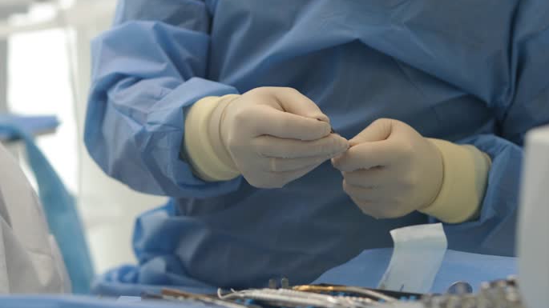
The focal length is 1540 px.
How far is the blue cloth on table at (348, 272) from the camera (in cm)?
134.4
